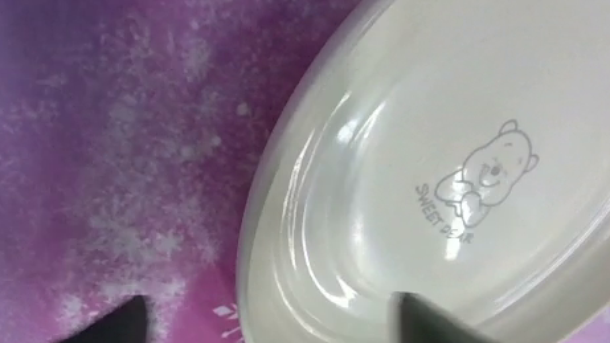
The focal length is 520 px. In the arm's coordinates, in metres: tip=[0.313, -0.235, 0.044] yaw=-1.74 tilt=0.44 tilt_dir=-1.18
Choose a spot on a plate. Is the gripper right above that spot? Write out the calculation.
Plate: at (475, 152)
Going straight down, the gripper lands at: (266, 295)
Offset right in the picture: about 0.080 m
Offset up in the picture: about 0.024 m
Picture right, in the arm's axes = (cos(yaw), sin(yaw)) = (cos(-1.74), sin(-1.74)) = (-0.168, -0.986)
Picture up, in the arm's axes = (-sin(yaw), cos(yaw)) = (0.986, -0.168)
Move = offset right * picture right + offset up * picture up = 0.080 * (-0.168, -0.986) + 0.024 * (0.986, -0.168) = (0.010, -0.083) m
New position = tip + move = (0.313, -0.235) + (0.010, -0.083) = (0.323, -0.318) m
Length of the move = sqrt(0.010^2 + (-0.083)^2) = 0.084 m
Lined up (within 0.02 m)? 0.084 >= 0.02, so no
